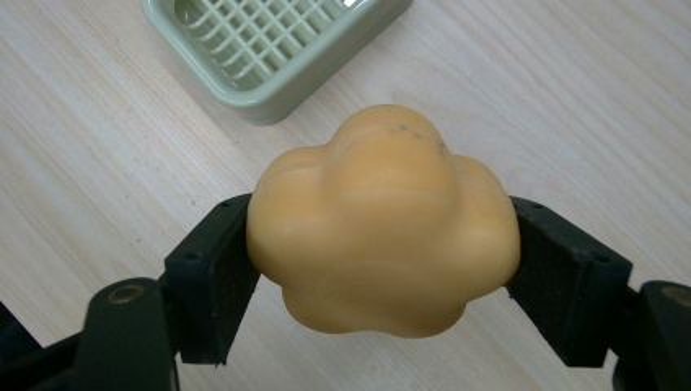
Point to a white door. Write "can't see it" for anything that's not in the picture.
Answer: can't see it
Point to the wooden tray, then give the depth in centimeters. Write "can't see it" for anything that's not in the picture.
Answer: can't see it
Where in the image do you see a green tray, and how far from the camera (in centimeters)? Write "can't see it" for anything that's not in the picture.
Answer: (269, 49), 17.4 cm
